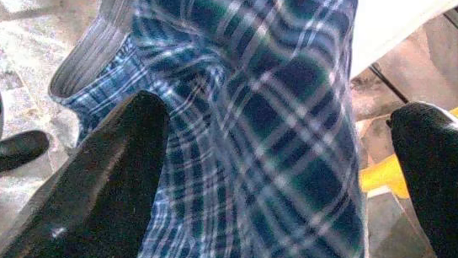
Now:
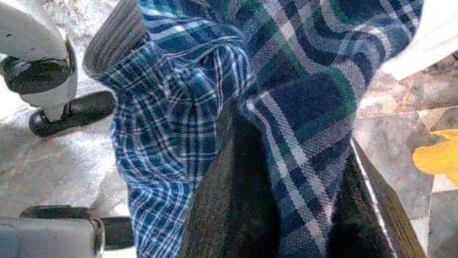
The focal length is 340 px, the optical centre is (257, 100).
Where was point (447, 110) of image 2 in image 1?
[373, 120]
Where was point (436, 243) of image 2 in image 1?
[376, 244]
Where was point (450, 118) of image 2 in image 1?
[376, 128]
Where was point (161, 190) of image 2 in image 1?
hidden
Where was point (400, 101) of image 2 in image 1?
hidden
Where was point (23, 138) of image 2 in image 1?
out of view
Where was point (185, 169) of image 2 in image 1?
hidden
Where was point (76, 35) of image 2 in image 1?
out of view
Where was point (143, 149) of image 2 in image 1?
hidden
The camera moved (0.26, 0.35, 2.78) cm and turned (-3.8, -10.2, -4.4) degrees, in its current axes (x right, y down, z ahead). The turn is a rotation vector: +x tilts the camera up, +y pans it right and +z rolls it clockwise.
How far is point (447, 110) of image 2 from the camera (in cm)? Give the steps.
Match in image 1: (373, 120)
Lens distortion: small
With the camera's turn undone = (373, 120) rotated by (3.8, 10.2, 4.4) degrees = (444, 110)
Disparity in x = 444 - 447 = -3 px, too small to triangulate
Depth ~ 100.9 cm
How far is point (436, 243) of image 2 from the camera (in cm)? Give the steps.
Match in image 1: (376, 244)
Lens distortion: small
With the camera's turn undone = (376, 244) rotated by (3.8, 10.2, 4.4) degrees = (433, 240)
Disparity in x = 433 - 436 = -3 px, too small to triangulate
Depth ~ 88.8 cm
